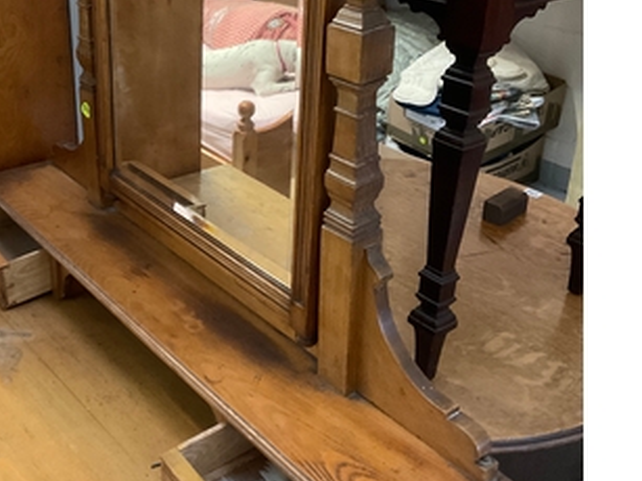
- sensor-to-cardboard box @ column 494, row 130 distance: 3.3 metres
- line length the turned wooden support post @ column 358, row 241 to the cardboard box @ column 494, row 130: 2.0 metres
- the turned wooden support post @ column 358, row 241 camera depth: 1.4 metres
